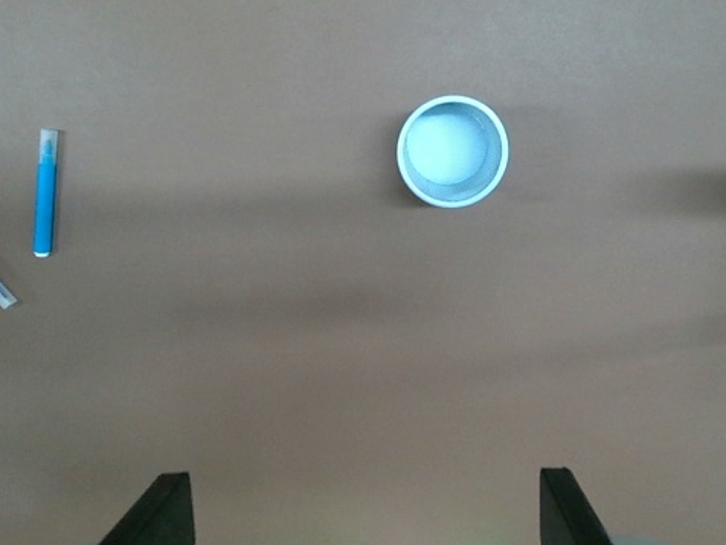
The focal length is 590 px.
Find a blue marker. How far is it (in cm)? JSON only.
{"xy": [48, 136], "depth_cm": 58.2}
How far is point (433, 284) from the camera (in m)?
0.61
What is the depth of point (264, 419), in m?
0.66
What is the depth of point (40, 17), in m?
0.56
